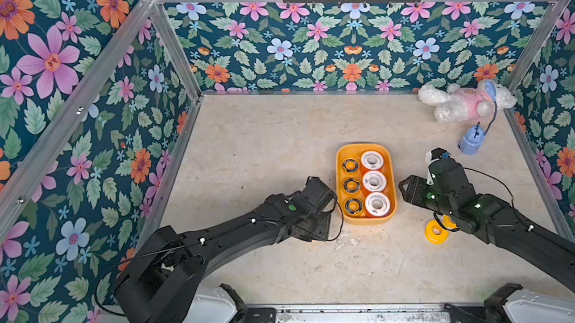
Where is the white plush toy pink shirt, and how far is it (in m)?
(452, 103), 1.057 m
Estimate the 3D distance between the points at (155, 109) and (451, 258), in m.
0.970
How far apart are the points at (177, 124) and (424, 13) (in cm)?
91.9
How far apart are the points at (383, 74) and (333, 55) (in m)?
0.206
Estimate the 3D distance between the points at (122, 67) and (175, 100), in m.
0.293
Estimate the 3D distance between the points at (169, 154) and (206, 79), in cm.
30.3
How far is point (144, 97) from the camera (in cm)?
96.7
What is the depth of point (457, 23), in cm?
103.7
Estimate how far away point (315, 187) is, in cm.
68.3
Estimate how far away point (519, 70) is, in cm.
114.4
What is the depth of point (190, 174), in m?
1.015
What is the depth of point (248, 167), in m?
1.028
